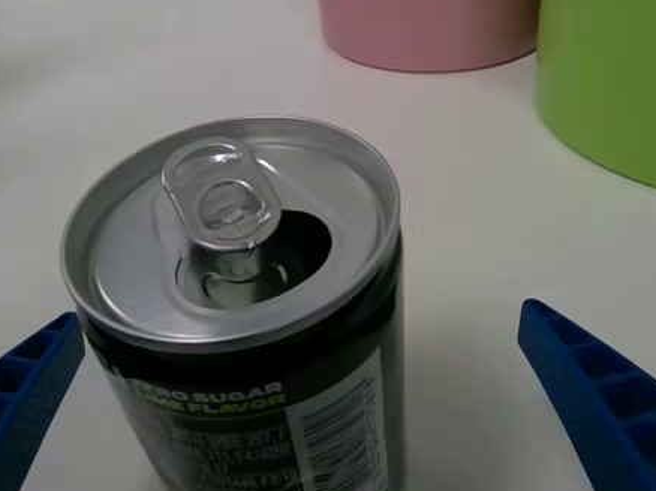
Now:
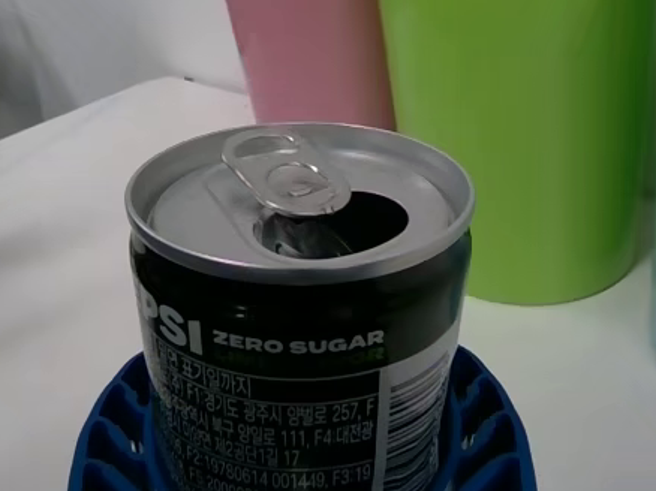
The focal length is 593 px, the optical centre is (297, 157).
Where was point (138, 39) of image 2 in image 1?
out of view
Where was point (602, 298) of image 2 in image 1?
out of view
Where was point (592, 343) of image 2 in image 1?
out of view
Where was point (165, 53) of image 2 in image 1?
out of view
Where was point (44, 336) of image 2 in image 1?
out of view
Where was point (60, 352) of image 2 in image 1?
[4, 218]
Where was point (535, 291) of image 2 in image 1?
out of view
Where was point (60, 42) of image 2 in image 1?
out of view
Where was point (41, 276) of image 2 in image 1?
out of view
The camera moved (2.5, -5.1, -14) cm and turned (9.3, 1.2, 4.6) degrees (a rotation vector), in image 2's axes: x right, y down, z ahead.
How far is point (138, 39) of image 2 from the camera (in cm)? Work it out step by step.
In image 1: out of view, so can't triangulate
Depth by eye ≈ 97.8 cm
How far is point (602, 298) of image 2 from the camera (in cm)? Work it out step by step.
In image 1: out of view, so can't triangulate
Depth by eye ≈ 35.2 cm
